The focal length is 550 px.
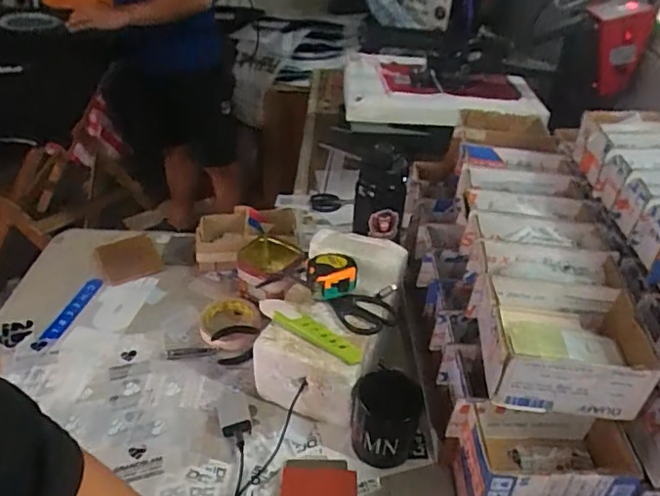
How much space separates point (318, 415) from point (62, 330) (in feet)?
1.461

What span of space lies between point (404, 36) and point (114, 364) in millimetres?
1113

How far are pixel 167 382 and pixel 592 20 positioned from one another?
1232mm

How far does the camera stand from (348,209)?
1214mm

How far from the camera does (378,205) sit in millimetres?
844

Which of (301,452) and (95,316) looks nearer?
(301,452)

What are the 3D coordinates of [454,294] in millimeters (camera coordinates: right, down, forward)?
(174, 65, 776)

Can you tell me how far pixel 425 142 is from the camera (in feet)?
4.773

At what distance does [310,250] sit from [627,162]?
0.446 m

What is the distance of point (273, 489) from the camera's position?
2.208 ft

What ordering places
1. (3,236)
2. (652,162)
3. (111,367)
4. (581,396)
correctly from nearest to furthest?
(581,396), (652,162), (111,367), (3,236)

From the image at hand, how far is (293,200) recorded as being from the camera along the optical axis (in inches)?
52.46

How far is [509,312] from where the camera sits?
2.205ft

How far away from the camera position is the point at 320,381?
2.311 ft

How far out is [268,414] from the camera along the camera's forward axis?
2.489 feet

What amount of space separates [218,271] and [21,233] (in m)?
1.251

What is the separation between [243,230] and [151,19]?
3.898ft

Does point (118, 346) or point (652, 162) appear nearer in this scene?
point (652, 162)

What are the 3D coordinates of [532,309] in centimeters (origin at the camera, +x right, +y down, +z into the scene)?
(24.5, 7.4, 67.0)

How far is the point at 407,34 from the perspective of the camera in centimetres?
149.1

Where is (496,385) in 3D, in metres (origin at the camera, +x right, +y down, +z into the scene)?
(0.175, 0.144, 0.581)

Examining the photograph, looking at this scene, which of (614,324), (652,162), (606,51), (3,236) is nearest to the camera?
(614,324)

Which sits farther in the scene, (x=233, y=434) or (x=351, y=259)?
(x=351, y=259)
